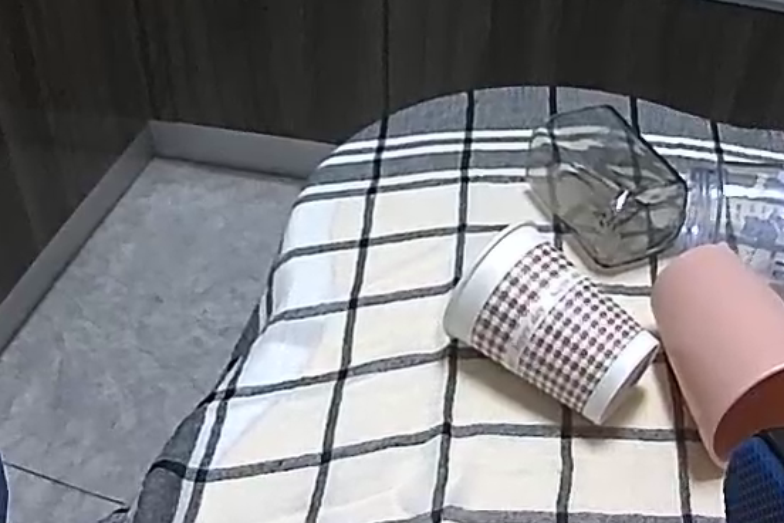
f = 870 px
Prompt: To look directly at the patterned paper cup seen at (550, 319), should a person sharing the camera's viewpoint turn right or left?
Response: Right

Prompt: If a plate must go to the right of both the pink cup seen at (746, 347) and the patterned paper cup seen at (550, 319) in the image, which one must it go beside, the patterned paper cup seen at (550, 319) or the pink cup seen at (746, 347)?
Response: The pink cup

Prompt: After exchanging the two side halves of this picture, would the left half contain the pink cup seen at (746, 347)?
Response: Yes

